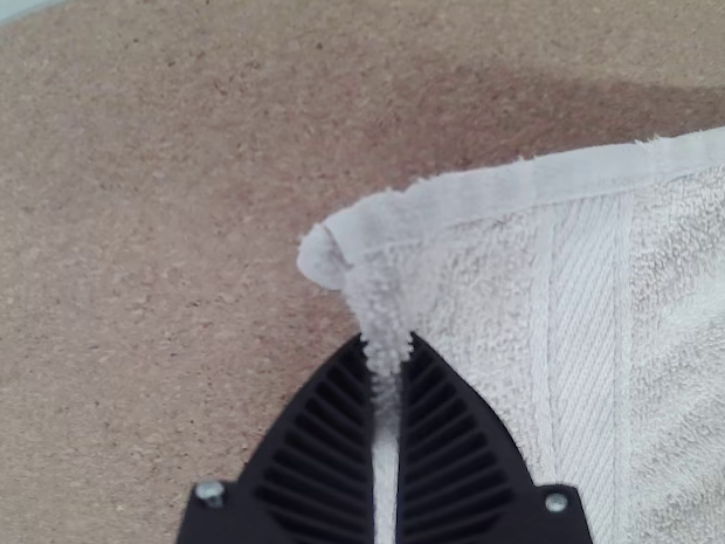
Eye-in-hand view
depth reading for the spot at (311, 381): 12 cm
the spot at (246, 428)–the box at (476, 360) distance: not in frame
Euclidean the towel at (676, 307)–the spot at (39, 364): 15 cm
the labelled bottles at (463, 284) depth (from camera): not in this picture
